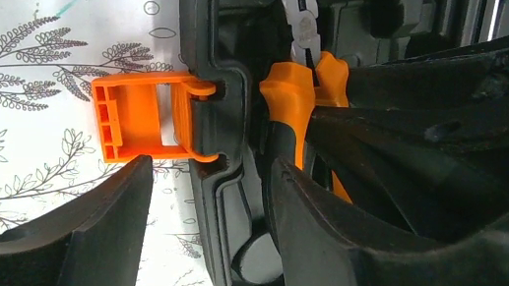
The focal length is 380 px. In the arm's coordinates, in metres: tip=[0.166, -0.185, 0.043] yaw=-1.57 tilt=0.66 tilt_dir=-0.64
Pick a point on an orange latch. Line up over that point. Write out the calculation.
Orange latch: pixel (126, 97)
Going straight down, the gripper lands at: (206, 160)
Gap right in the image: about -0.024 m
Gap up in the image: about 0.022 m
Image right, in the arm's axes = (cos(yaw), sin(yaw)) = (cos(-1.57), sin(-1.57)) = (0.001, -1.000)
Image up, in the arm's axes = (-sin(yaw), cos(yaw)) = (1.000, 0.001)
Move = gap right * image right + gap up * image up = -0.024 * (0.001, -1.000) + 0.022 * (1.000, 0.001) = (0.022, 0.024) m
Goal = tip + move = (0.166, -0.185) + (0.022, 0.024) = (0.188, -0.161) m
Distance to move = sqrt(0.022^2 + 0.024^2) = 0.033 m
Lined up before the move (within 0.02 m)? 0.033 >= 0.02, so no
